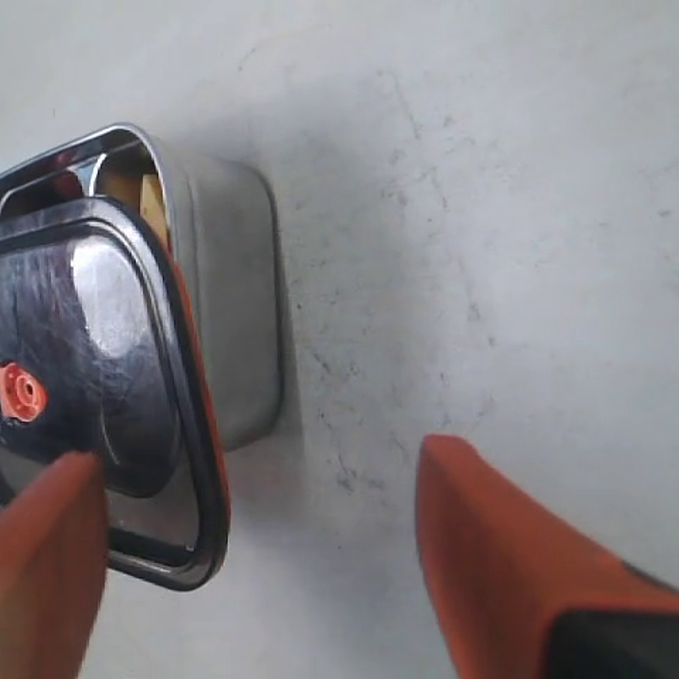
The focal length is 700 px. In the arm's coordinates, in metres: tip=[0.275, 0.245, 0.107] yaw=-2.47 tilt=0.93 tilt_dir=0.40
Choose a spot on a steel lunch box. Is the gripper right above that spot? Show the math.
Steel lunch box: at (231, 269)
Spot straight below the gripper: (604, 401)
Offset right in the image ≈ -0.135 m
Offset up in the image ≈ 0.028 m
Image right, in the arm's axes = (cos(yaw), sin(yaw)) = (cos(-2.47), sin(-2.47)) = (-0.783, -0.622)
Image up, in the arm's axes = (-sin(yaw), cos(yaw)) = (0.622, -0.783)
Move = offset right * image right + offset up * image up = -0.135 * (-0.783, -0.622) + 0.028 * (0.622, -0.783) = (0.123, 0.062) m
Target = tip + move = (0.275, 0.245) + (0.123, 0.062) = (0.398, 0.307) m
Length of the move = sqrt(0.123^2 + 0.062^2) = 0.138 m
Lined up (within 0.02 m)? 0.138 >= 0.02, so no
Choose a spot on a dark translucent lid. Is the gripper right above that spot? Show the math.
Dark translucent lid: at (75, 354)
Spot straight below the gripper: (604, 401)
Offset right in the image ≈ -0.156 m
Offset up in the image ≈ -0.004 m
Image right, in the arm's axes = (cos(yaw), sin(yaw)) = (cos(-2.47), sin(-2.47)) = (-0.783, -0.622)
Image up, in the arm's axes = (-sin(yaw), cos(yaw)) = (0.622, -0.783)
Move = offset right * image right + offset up * image up = -0.156 * (-0.783, -0.622) + (-0.004) * (0.622, -0.783) = (0.120, 0.100) m
Target = tip + move = (0.275, 0.245) + (0.120, 0.100) = (0.395, 0.345) m
Length of the move = sqrt(0.120^2 + 0.100^2) = 0.156 m
Lined up (within 0.02 m)? 0.156 >= 0.02, so no
